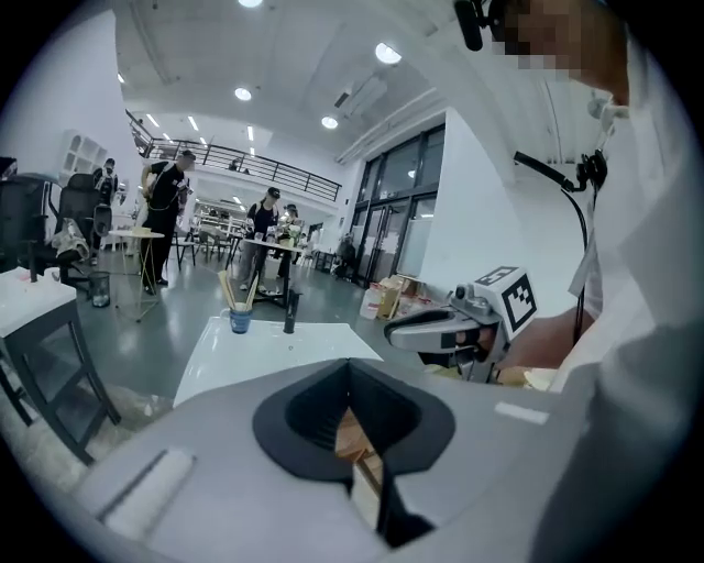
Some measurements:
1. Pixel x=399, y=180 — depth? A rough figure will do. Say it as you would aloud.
Four hundred eight centimetres
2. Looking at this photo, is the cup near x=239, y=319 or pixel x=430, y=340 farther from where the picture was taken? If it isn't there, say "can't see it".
The cup near x=239, y=319
